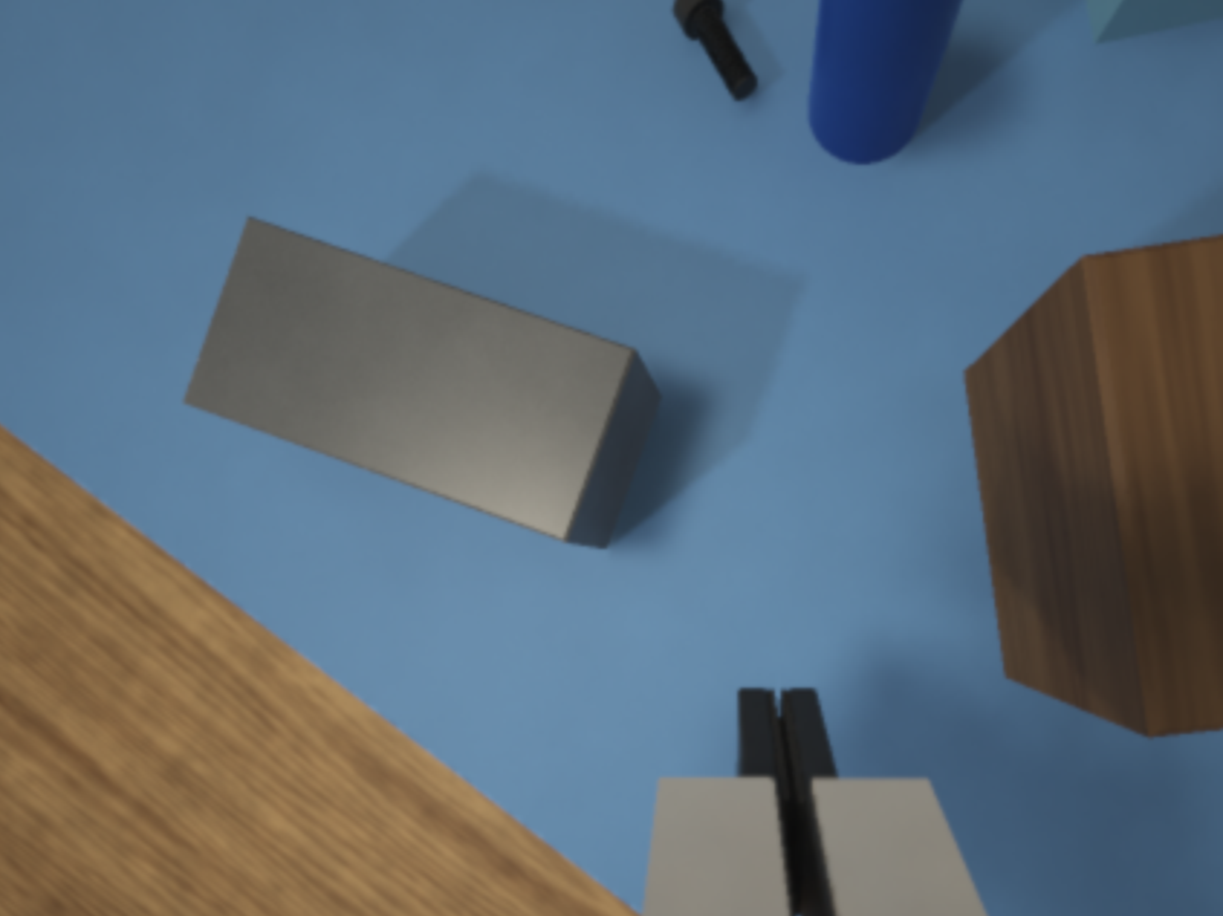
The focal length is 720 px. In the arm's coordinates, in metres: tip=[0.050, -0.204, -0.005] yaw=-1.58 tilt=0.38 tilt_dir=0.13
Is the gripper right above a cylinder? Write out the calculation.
Cylinder: pixel (891, 1)
Where the gripper would land: (769, 678)
Gap right in the picture ≈ 0.023 m
Gap up in the picture ≈ 0.138 m
Picture right, in the arm's axes = (cos(yaw), sin(yaw)) = (cos(-1.58), sin(-1.58)) = (-0.009, -1.000)
Picture up, in the arm's axes = (-sin(yaw), cos(yaw)) = (1.000, -0.009)
Move = gap right × picture right + gap up × picture up = 0.023 × (-0.009, -1.000) + 0.138 × (1.000, -0.009) = (0.138, -0.024) m
Goal = tip + move = (0.050, -0.204) + (0.138, -0.024) = (0.188, -0.228) m
Length of the move = √(0.138² + (-0.024)²) = 0.140 m
Lined up (within 0.02 m)? 0.140 ≥ 0.02, so no
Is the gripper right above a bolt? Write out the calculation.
Bolt: pixel (712, 36)
Where the gripper would land: (769, 678)
Gap right in the picture ≈ -0.015 m
Gap up in the picture ≈ 0.168 m
Picture right, in the arm's axes = (cos(yaw), sin(yaw)) = (cos(-1.58), sin(-1.58)) = (-0.009, -1.000)
Picture up, in the arm's axes = (-sin(yaw), cos(yaw)) = (1.000, -0.009)
Move = gap right × picture right + gap up × picture up = -0.015 × (-0.009, -1.000) + 0.168 × (1.000, -0.009) = (0.168, 0.013) m
Goal = tip + move = (0.050, -0.204) + (0.168, 0.013) = (0.218, -0.191) m
Length of the move = √(0.168² + 0.013²) = 0.169 m
Lined up (within 0.02 m)? 0.169 ≥ 0.02, so no
